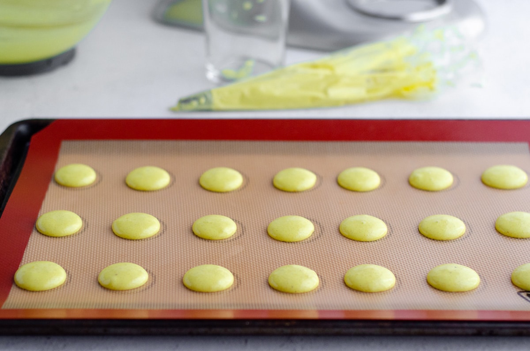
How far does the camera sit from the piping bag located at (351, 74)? roughly 34.8 inches
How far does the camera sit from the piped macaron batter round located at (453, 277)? roughly 24.4 inches
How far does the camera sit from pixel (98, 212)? roughly 27.4 inches
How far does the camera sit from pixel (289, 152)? roughly 30.2 inches
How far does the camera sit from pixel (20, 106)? roughly 34.6 inches
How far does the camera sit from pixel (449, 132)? roughly 30.5 inches
